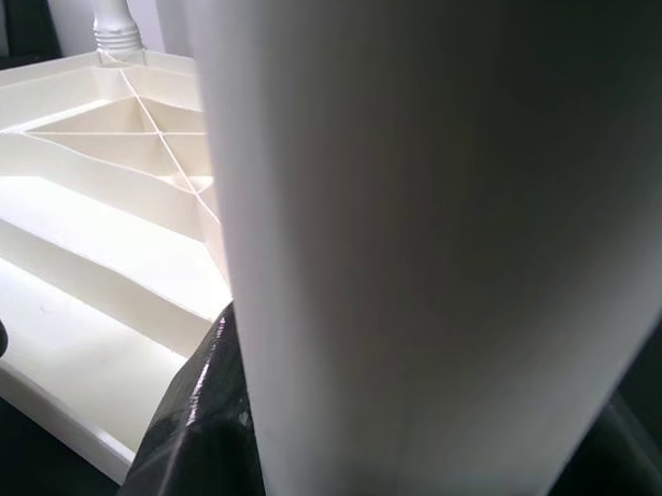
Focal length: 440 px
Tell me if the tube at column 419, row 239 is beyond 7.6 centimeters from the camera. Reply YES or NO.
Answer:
NO
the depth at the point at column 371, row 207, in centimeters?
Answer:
about 4.5 centimeters
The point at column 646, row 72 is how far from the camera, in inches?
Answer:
about 1.5 inches
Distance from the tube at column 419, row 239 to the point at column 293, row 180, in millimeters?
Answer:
about 15 millimeters
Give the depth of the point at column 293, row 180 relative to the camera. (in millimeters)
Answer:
about 46 millimeters
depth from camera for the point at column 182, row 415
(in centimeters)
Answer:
about 5.7 centimeters
